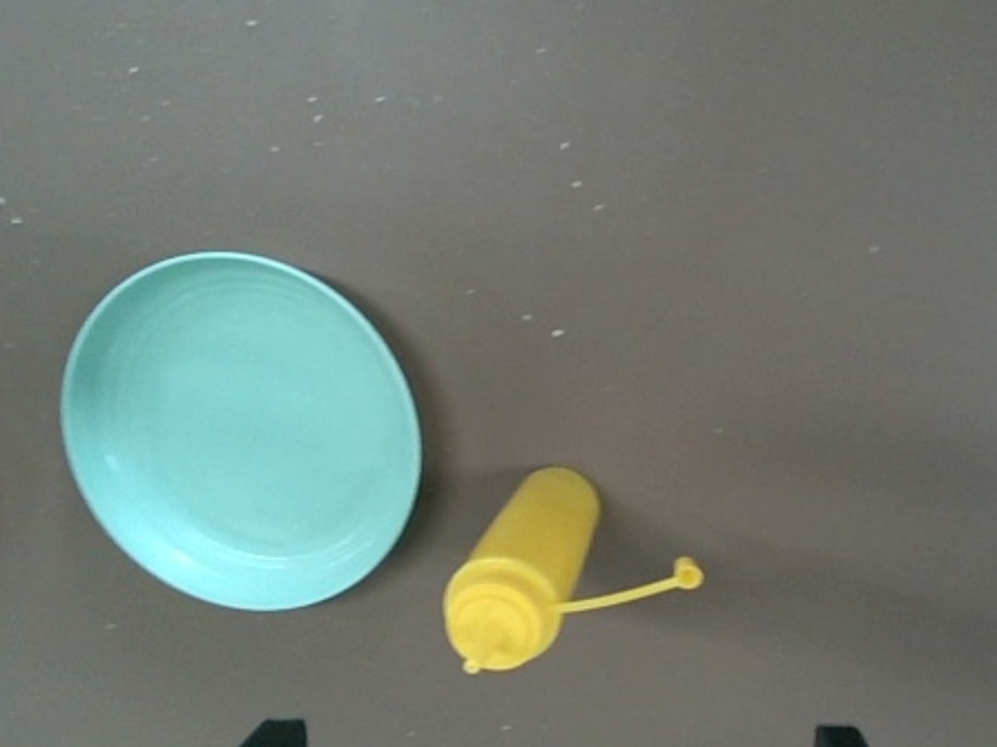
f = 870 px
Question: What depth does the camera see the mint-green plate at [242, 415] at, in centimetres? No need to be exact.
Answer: 48 centimetres

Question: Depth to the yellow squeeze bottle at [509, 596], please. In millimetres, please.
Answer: 341 millimetres

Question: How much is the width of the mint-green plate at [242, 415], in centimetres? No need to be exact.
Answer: 20 centimetres

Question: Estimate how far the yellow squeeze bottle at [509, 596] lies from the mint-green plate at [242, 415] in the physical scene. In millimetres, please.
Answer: 232 millimetres

